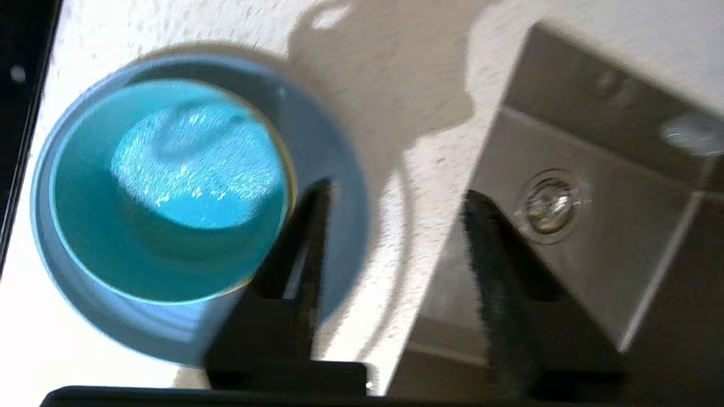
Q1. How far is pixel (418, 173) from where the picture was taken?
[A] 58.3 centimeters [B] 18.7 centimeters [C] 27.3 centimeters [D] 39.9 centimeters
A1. C

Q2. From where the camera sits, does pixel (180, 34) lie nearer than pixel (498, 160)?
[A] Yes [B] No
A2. A

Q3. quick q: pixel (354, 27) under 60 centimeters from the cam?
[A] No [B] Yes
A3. B

